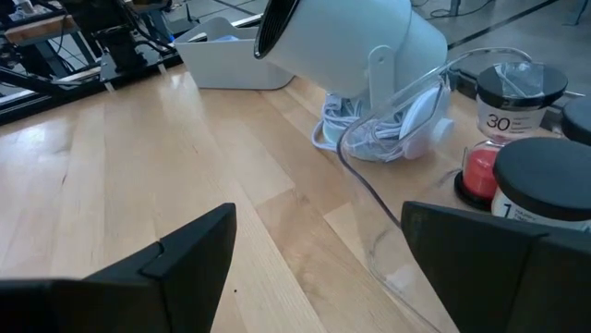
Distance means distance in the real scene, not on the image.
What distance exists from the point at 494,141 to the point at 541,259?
0.600 ft

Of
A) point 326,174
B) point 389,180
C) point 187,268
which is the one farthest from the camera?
point 326,174

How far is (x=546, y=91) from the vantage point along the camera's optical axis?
173 millimetres

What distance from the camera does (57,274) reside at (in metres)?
0.269

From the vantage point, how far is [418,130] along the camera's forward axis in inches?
10.32

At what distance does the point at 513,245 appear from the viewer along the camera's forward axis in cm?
6.2

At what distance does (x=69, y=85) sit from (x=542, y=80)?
730 mm

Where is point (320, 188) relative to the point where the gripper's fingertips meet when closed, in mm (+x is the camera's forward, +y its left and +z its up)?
(185, -16, -3)

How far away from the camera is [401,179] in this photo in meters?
0.283

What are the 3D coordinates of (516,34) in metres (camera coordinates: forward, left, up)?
(2.394, -1.786, 1.049)

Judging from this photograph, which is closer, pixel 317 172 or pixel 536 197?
pixel 536 197

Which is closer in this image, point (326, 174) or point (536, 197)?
point (536, 197)

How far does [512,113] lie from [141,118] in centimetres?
47.8

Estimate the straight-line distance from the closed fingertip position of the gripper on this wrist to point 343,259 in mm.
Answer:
137

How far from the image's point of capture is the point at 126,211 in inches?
12.52

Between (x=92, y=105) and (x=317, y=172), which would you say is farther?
(x=92, y=105)

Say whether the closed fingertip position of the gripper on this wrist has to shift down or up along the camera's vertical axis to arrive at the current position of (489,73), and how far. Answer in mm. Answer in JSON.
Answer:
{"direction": "up", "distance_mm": 80}

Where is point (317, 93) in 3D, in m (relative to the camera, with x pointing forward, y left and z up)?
(0.437, -0.033, 0.104)

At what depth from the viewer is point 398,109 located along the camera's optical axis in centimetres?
26.2

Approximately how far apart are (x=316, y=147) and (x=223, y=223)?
256 mm

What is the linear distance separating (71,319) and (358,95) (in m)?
0.265

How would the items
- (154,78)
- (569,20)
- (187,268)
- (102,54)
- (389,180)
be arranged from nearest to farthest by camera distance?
(187,268), (389,180), (154,78), (102,54), (569,20)

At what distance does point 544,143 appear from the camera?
144 millimetres

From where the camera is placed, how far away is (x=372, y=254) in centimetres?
23.0

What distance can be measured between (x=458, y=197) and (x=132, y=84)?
1.984 ft

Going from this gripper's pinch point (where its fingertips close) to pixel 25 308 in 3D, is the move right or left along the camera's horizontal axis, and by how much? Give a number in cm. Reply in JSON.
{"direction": "left", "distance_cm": 4.3}

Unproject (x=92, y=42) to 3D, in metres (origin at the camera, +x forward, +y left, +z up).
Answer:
(0.592, 0.399, 0.245)
